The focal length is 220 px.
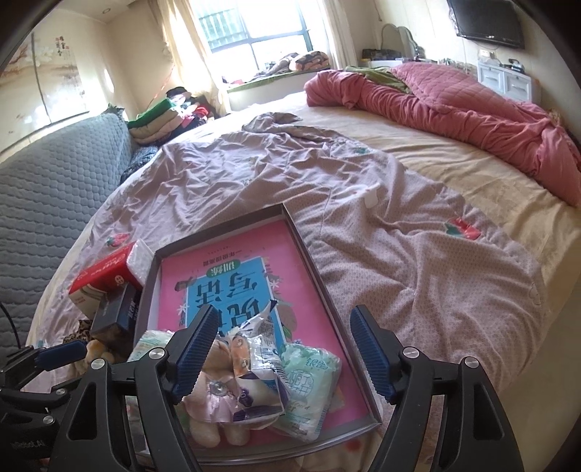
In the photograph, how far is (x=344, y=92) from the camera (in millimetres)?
763

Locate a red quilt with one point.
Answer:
(454, 101)

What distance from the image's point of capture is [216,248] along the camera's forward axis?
33.2 centimetres

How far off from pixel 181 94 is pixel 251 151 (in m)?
2.037

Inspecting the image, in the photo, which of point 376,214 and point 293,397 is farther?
point 376,214

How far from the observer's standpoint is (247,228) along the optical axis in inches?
13.41

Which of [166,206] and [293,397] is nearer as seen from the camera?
[293,397]

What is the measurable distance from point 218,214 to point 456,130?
2.108ft

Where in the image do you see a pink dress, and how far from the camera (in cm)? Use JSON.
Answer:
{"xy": [218, 403], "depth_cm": 13.8}

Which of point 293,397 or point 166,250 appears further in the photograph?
point 166,250

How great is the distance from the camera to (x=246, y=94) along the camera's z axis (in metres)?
2.319

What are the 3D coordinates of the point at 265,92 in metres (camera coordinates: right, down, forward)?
(-0.265, -1.980, 2.345)

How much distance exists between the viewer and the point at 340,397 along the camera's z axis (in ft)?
0.504

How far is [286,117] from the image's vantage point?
0.808 metres

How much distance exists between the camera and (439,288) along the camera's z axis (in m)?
0.196

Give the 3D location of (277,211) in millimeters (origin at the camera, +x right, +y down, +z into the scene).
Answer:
(-13, -56, 334)

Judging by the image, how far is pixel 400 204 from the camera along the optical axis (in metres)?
0.296

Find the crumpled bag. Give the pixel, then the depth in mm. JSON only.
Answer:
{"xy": [260, 363], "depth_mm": 154}

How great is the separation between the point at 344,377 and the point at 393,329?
0.217 ft

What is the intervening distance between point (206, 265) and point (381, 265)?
0.236m
